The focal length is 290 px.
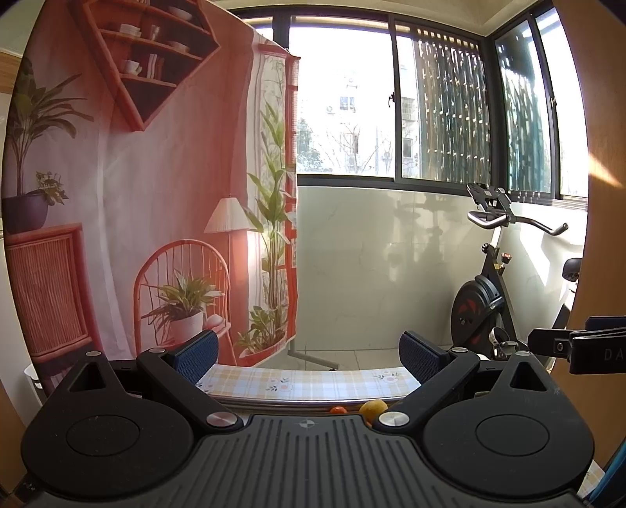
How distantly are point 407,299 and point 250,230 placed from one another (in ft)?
3.47

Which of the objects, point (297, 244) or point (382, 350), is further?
point (382, 350)

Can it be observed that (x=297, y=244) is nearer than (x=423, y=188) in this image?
Yes

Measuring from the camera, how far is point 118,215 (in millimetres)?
640

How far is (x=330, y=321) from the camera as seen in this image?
1.70 metres

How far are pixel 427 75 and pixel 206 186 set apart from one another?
65.51 inches

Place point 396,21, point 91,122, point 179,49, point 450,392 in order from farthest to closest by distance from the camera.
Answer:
point 396,21, point 179,49, point 91,122, point 450,392

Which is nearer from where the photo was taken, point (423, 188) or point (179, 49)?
point (179, 49)

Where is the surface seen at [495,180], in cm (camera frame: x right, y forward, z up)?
(126.9, 162.0, 56.7)

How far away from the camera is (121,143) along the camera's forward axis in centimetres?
60.5

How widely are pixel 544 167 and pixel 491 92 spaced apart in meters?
0.71

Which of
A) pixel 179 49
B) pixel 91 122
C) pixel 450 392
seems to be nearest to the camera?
pixel 450 392

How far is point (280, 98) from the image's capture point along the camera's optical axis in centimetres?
118.6

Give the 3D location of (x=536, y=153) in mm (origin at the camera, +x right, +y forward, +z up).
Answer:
(1341, 1226, 650)

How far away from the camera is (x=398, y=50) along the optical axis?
1.45m

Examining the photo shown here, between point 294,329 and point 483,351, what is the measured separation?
1001mm

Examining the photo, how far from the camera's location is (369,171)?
5.440ft

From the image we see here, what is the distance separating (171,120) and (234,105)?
295mm

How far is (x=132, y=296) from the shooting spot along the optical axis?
2.314ft

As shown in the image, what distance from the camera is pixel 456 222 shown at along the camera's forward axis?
5.273 ft

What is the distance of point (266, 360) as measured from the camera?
1307 millimetres

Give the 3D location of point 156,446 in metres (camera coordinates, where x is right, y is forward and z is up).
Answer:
(-0.032, 0.047, -0.039)

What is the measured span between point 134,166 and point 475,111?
2.05m
